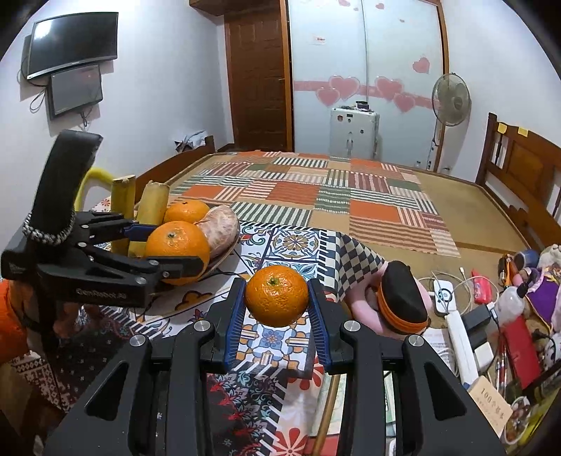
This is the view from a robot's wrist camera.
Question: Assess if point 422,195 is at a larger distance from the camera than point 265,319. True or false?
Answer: true

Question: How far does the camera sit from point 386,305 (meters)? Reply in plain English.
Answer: Around 0.308 meters.

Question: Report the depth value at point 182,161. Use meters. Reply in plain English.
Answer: Approximately 1.140 meters.

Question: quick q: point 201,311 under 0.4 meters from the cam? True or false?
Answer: true

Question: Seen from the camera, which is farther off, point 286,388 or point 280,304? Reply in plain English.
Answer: Point 286,388 is further away.

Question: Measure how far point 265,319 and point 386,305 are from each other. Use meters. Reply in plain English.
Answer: Around 0.291 meters.

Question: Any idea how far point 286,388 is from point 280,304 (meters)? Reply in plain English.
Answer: approx 0.095 meters

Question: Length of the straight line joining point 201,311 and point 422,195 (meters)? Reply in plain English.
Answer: My estimate is 0.979 meters.

